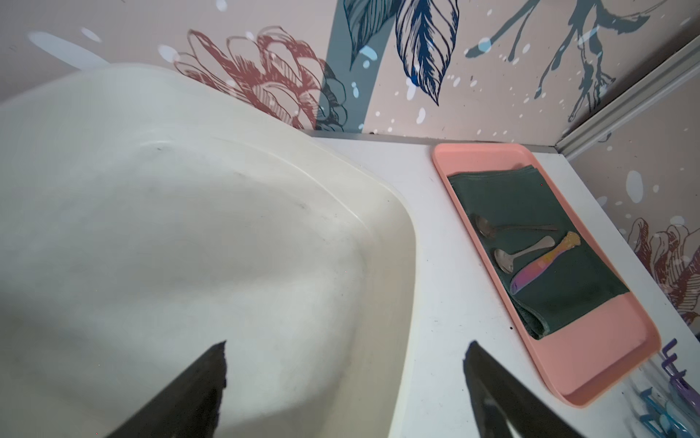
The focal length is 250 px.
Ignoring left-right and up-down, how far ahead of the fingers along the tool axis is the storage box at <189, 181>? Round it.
21 centimetres
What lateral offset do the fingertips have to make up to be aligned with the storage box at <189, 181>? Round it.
18 centimetres to the left
